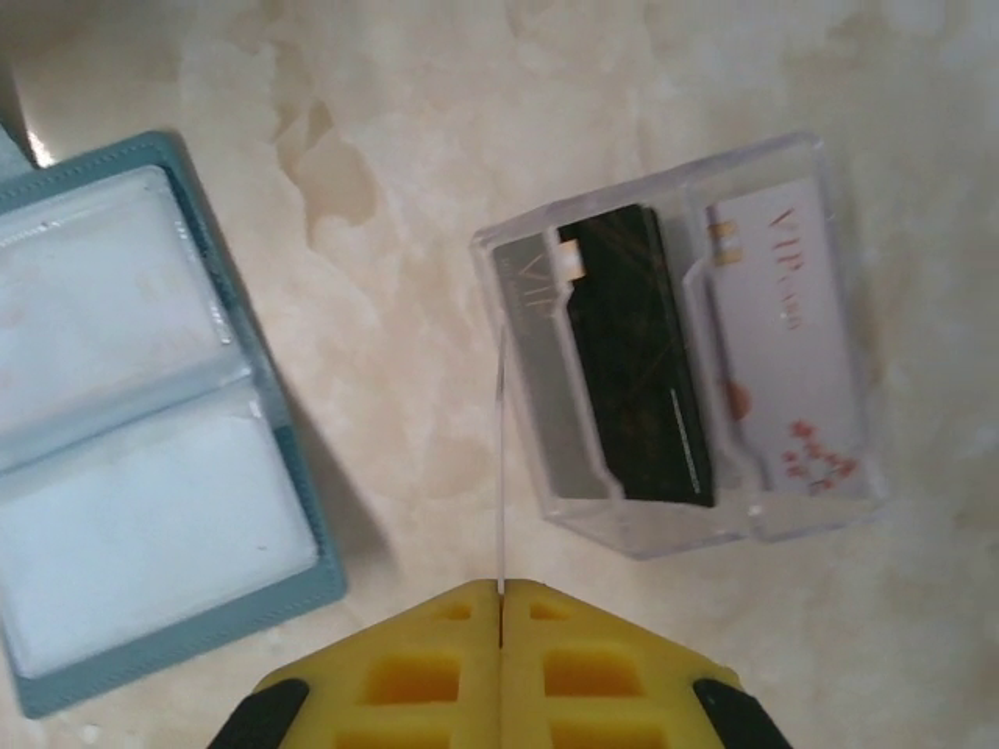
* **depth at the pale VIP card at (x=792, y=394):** 16.8 cm
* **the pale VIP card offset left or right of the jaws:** right by 8.0 cm
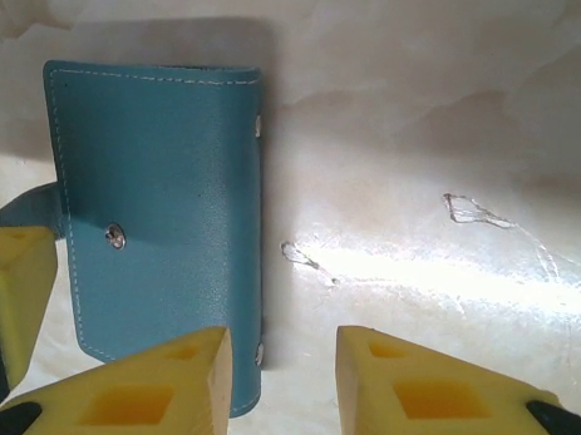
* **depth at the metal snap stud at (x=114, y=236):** 15.6 cm
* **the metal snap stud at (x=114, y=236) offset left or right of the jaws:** left by 5.3 cm
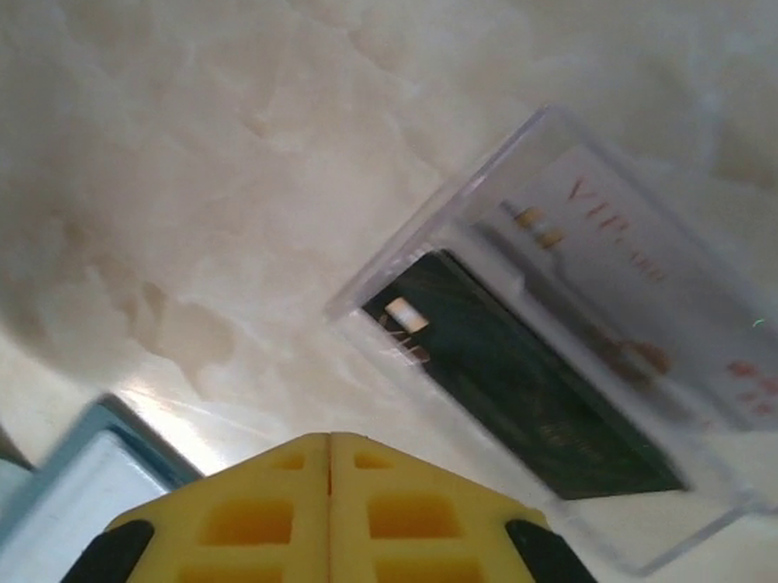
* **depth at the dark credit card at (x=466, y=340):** 14.6 cm
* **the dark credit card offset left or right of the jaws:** right by 3.6 cm
